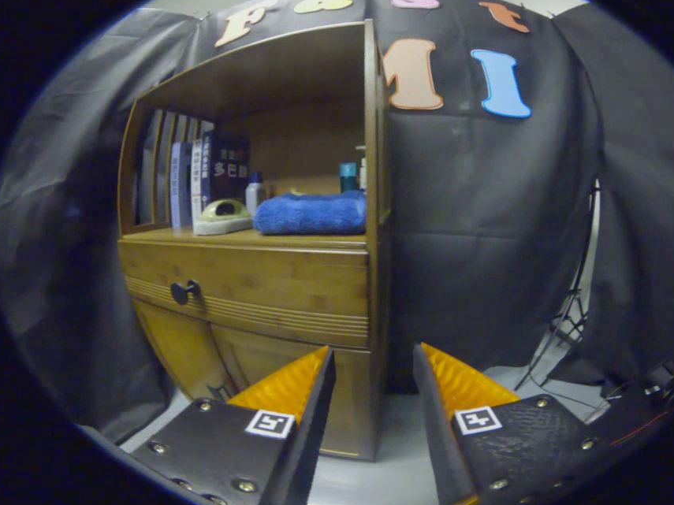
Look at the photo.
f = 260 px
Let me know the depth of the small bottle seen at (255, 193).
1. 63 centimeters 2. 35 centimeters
1
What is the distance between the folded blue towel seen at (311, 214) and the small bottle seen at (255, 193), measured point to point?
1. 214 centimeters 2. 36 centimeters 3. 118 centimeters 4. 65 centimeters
2
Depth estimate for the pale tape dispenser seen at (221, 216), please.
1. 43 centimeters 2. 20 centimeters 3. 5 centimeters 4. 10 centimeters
1
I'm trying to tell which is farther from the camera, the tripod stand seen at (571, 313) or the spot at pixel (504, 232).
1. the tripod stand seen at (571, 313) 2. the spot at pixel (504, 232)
1
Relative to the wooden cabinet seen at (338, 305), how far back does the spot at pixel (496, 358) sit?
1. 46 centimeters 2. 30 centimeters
1
